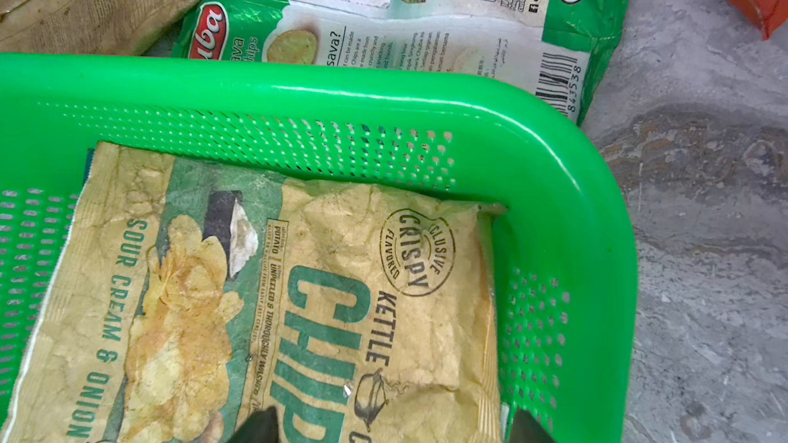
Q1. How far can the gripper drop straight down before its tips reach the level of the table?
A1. The drop is 5.5 inches.

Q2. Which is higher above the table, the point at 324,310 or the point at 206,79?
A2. The point at 206,79 is higher.

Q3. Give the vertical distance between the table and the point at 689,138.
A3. It's 0.0 inches up.

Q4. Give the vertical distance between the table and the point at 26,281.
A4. It's 1.8 inches up.

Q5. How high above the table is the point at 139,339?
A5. Its height is 1.8 inches.

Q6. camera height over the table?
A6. The camera is at 9.3 inches.

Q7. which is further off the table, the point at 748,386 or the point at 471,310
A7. It's the point at 471,310.

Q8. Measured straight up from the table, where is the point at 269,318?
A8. Its height is 1.6 inches.

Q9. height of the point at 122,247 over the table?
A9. It's 1.8 inches up.

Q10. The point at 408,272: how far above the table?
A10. It's 1.8 inches up.

